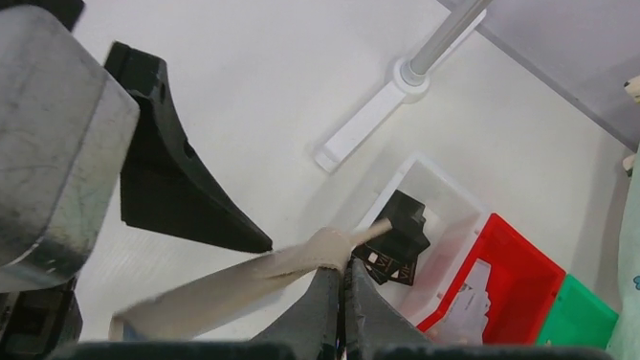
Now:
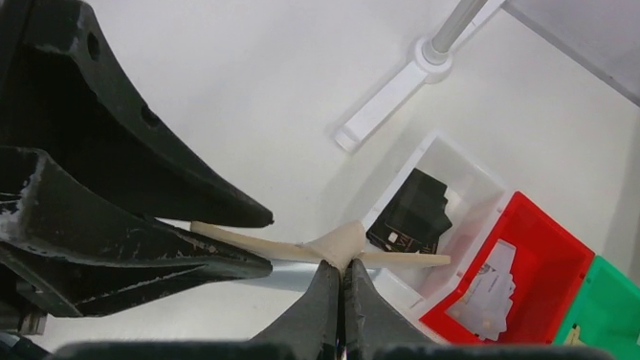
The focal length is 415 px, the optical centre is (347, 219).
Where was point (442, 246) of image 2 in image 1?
[420, 265]
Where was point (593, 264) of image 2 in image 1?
[564, 283]
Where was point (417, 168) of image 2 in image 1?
[398, 190]
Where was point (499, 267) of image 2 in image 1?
[476, 285]
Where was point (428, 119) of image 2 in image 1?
[406, 138]
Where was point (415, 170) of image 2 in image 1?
[396, 192]
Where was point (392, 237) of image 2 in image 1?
[372, 258]
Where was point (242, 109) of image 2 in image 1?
[220, 128]
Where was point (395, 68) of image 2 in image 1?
[374, 88]
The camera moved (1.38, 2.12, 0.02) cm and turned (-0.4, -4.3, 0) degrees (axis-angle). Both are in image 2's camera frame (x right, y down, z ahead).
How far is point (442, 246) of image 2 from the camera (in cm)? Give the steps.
In image 1: (420, 265)
Lens distortion: small
With the camera's turn undone = (420, 265) rotated by (0.4, 4.3, 0) degrees = (453, 263)
Parallax in y = 263 - 246 = 17 px
Pixels from centre = 263 - 219 = 44 px
Depth = (focal length × move down - pixels from centre × move ahead) / parallax = (415 × 2.12 - 44 × 0.02) / 17 = (879.8 - 0.88) / 17 = 878.92 / 17 = 51.7 cm
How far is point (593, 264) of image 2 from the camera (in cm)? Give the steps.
In image 1: (564, 283)
Lens distortion: small
With the camera's turn undone = (564, 283) rotated by (0.4, 4.3, 0) degrees = (605, 283)
Parallax in y = 283 - 264 = 19 px
Pixels from centre = 283 - 219 = 64 px
Depth = (focal length × move down - pixels from centre × move ahead) / parallax = (415 × 2.12 - 64 × 0.02) / 19 = (879.8 - 1.28) / 19 = 878.52 / 19 = 46.2 cm
